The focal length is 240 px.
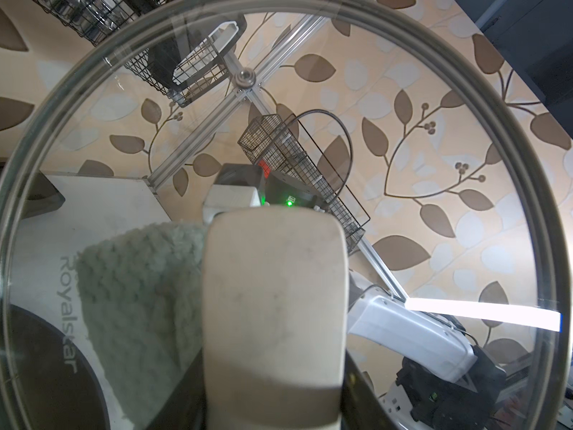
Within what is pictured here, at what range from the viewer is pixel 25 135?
12.0 cm

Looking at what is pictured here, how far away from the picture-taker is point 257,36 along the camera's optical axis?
614 mm

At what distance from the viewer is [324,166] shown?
2.265 ft

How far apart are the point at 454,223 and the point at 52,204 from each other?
2.919 feet

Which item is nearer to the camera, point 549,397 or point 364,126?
point 549,397

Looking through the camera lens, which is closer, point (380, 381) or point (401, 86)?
point (401, 86)

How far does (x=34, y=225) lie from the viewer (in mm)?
379

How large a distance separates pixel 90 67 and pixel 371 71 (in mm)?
703

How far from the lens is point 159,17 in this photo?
0.413 ft

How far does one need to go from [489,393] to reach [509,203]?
20.26 inches

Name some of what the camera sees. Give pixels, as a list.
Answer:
- cloth (139, 297)
- glass (434, 261)
- handle (274, 297)
- pan (25, 372)

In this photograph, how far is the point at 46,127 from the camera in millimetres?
123

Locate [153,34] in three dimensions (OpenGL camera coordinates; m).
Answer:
(-0.074, 0.093, -0.128)

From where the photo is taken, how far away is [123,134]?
539 mm

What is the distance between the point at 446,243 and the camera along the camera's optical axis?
65.6cm

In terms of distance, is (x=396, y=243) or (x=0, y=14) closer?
(x=0, y=14)

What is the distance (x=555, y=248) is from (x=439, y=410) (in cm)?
31.6

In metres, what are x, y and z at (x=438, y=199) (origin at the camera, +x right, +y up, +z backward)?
(0.399, 0.038, -0.654)
